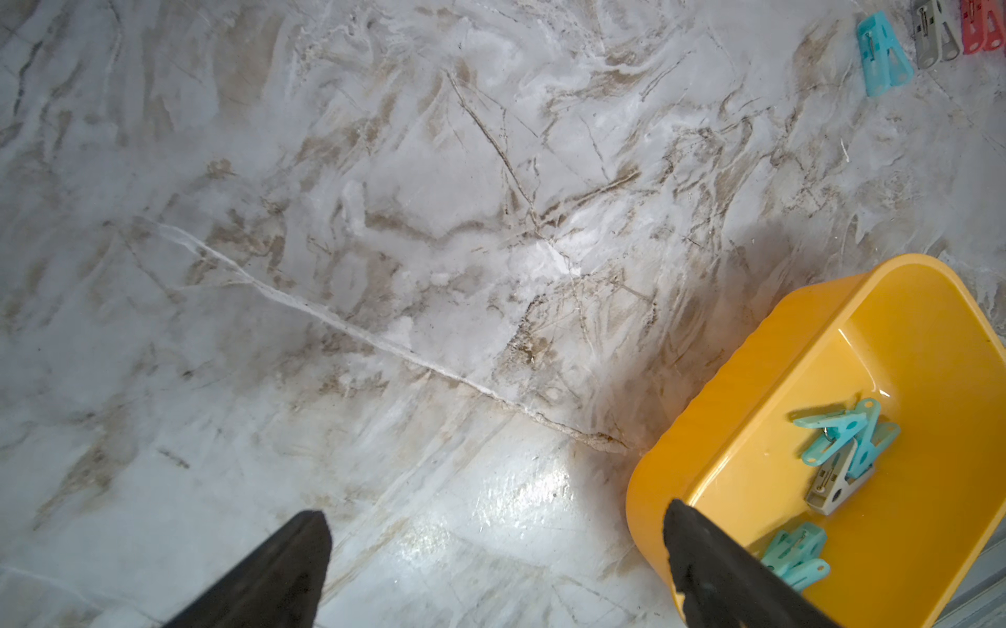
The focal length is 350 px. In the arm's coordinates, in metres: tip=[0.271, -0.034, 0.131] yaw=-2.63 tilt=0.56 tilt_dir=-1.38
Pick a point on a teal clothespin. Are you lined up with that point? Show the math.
Teal clothespin: at (888, 70)
Where the gripper would land: (459, 427)
Gap right in the image ≈ 0.326 m
Gap up in the image ≈ 0.242 m
Image right, in the arm's axes = (cos(yaw), sin(yaw)) = (cos(-2.63), sin(-2.63)) = (-0.872, -0.490)
Image up, in the arm's axes = (-sin(yaw), cos(yaw)) = (0.490, -0.872)
Move = gap right × image right + gap up × image up = 0.326 × (-0.872, -0.490) + 0.242 × (0.490, -0.872) = (-0.166, -0.371) m
Target = tip + move = (0.271, -0.034) + (-0.166, -0.371) = (0.105, -0.405) m
Distance to move = √((-0.166)² + (-0.371)²) = 0.406 m
Lined up (within 0.02 m)? 0.406 ≥ 0.02, so no
